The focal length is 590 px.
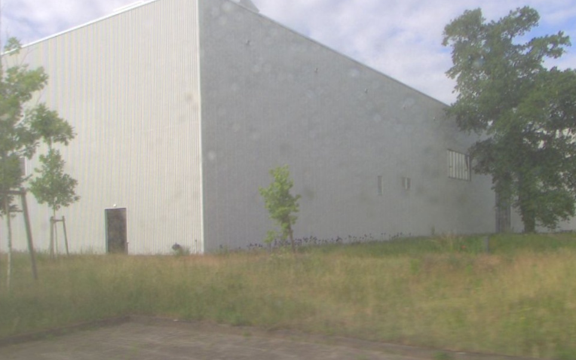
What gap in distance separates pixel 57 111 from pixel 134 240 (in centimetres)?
2593

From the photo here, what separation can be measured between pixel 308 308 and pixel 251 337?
1426mm

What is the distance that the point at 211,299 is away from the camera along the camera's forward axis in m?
9.44

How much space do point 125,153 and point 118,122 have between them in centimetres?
197

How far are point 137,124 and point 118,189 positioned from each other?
413cm

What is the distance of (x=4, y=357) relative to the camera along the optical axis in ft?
22.6

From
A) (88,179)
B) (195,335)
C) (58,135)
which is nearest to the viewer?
(195,335)

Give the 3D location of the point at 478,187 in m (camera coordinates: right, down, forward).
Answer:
(24.03, 1.06, 75.92)

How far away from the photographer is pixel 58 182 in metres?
24.1

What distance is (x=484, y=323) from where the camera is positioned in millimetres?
7935

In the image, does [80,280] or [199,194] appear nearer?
[80,280]

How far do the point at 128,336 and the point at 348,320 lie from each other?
10.3 feet

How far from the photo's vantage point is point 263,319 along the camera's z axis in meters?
8.14

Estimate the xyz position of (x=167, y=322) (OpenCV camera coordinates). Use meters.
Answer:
(-1.86, 2.10, 8.80)

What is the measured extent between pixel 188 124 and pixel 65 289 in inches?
954

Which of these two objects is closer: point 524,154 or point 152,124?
point 152,124

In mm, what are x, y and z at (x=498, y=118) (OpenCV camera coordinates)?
(21356, -5915, 61902)

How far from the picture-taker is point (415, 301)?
10363 mm

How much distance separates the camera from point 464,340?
272 inches

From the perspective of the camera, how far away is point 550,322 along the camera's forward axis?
8.04 meters

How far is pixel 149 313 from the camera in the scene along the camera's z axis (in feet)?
30.1

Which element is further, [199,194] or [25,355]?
[199,194]

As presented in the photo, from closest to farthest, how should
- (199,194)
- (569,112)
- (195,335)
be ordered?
1. (195,335)
2. (199,194)
3. (569,112)
